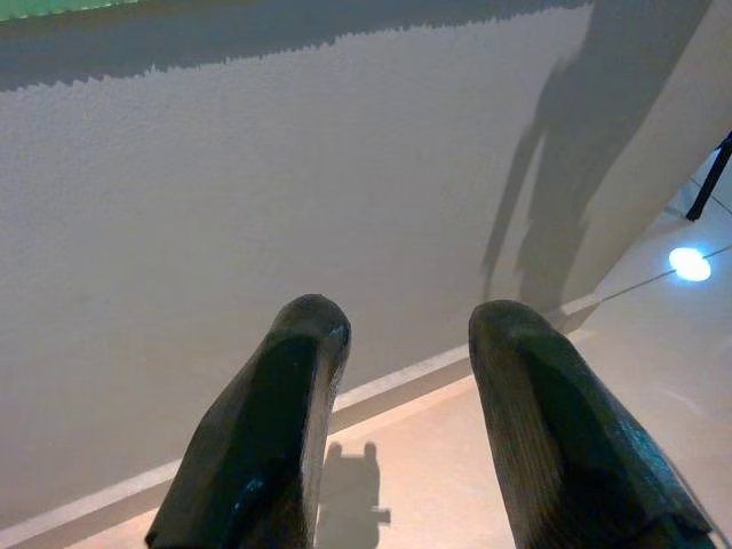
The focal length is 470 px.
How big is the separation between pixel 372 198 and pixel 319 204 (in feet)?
0.137

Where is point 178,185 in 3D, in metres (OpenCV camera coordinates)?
(-0.105, -0.049, 0.253)

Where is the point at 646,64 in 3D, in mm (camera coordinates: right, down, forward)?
(211, -161, 351)

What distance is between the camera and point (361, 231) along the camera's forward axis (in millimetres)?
364

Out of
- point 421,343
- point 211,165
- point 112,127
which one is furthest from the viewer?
point 421,343

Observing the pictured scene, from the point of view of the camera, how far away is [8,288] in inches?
10.15

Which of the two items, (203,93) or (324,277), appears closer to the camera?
(203,93)

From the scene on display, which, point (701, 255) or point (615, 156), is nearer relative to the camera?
point (615, 156)

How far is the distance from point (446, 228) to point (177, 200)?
235mm

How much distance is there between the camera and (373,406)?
27.25 inches

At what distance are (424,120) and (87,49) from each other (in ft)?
0.616

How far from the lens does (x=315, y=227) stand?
1.091ft

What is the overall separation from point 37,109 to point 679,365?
945 mm

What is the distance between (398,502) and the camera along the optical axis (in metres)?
0.650

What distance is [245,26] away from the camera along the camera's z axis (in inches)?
7.94

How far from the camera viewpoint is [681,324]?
0.836 metres

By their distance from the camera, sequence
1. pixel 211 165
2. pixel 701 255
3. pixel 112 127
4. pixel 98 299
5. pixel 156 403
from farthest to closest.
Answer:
pixel 701 255 → pixel 156 403 → pixel 98 299 → pixel 211 165 → pixel 112 127

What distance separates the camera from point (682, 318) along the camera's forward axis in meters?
0.840

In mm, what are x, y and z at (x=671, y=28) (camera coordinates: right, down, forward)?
(216, -178, 330)

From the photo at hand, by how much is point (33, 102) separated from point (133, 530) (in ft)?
1.905

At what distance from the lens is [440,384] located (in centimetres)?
71.7

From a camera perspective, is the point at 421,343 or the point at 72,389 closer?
the point at 72,389

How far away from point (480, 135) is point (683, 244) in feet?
2.582
